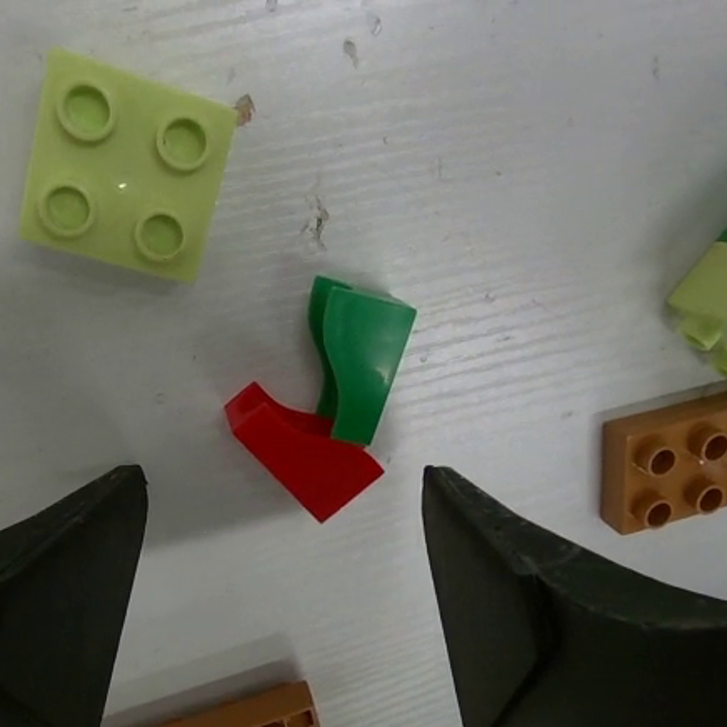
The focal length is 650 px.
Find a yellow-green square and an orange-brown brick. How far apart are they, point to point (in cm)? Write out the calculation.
Yellow-green square: pixel (127, 159), depth ≈ 11.0 cm
Orange-brown brick: pixel (697, 457), depth ≈ 17.3 cm
Offset in the image plane ≈ 14.6 cm
Depth offset = 17.3 − 11.0 = 6.3 cm
Straight-line distance = √(offset in the image plane² + depth offset²) = √(14.6² + 6.3²) = 15.9 cm
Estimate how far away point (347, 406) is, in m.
0.140
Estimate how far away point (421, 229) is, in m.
0.146
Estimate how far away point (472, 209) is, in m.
0.146
